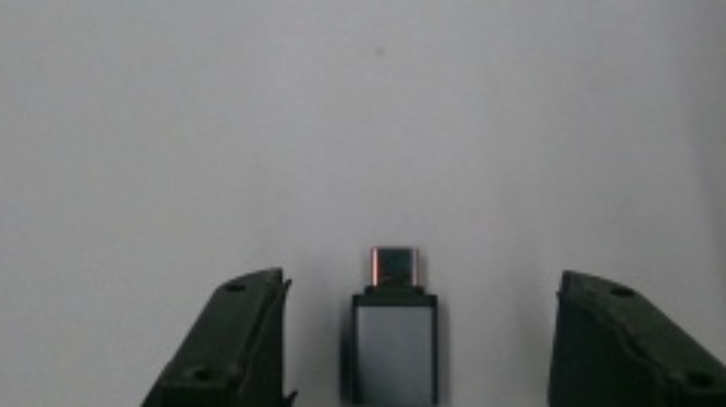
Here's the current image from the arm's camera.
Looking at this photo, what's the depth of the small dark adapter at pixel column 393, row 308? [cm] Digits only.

11.0

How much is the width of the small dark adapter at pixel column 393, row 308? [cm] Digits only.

1.4

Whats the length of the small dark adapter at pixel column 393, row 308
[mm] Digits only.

27

